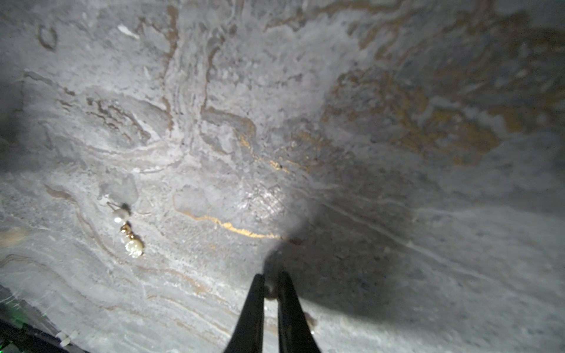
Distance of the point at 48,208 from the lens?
144 mm
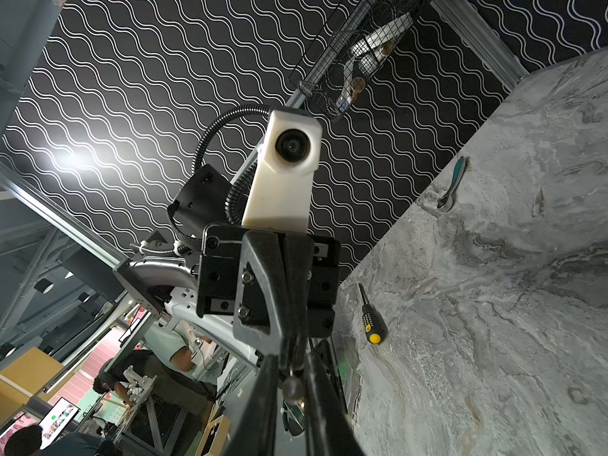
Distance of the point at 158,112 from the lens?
644 mm
